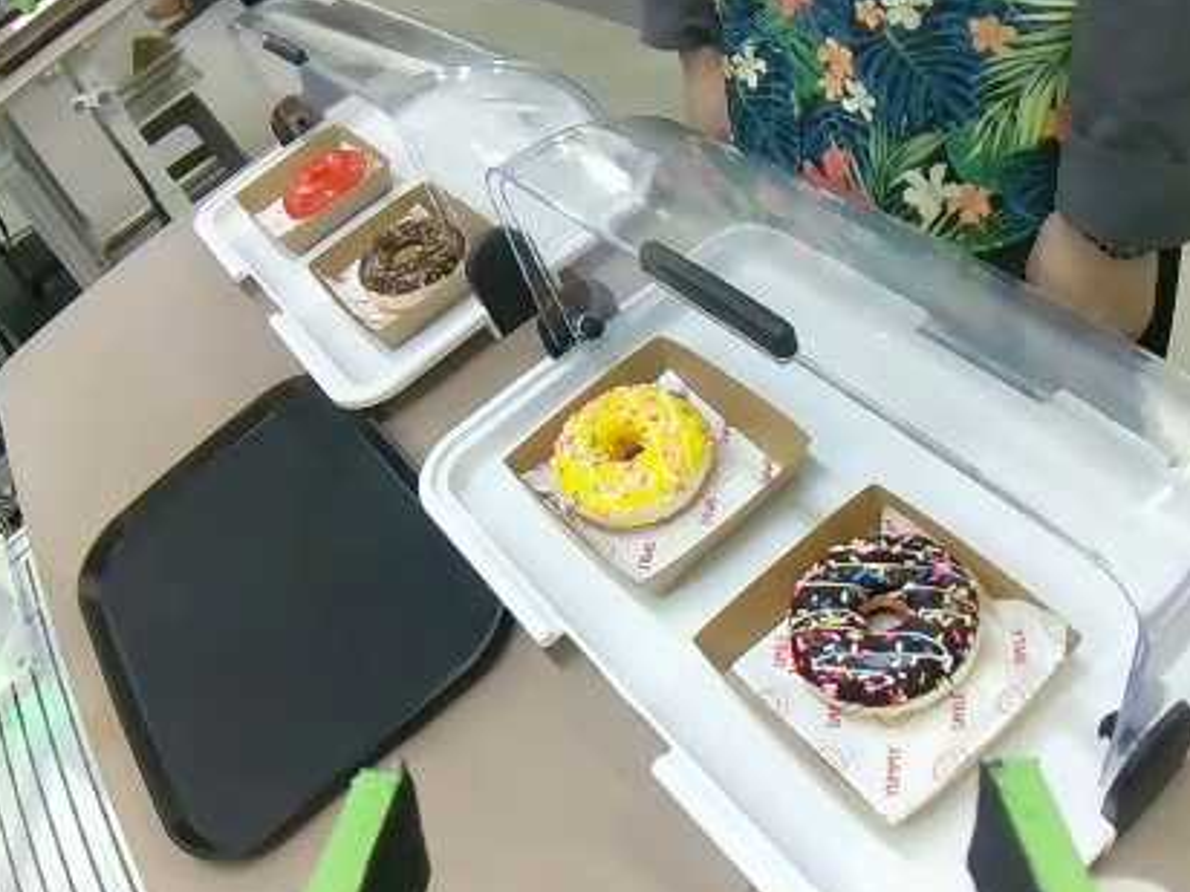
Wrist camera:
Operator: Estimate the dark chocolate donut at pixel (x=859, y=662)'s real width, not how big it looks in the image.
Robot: roughly 8.7 centimeters
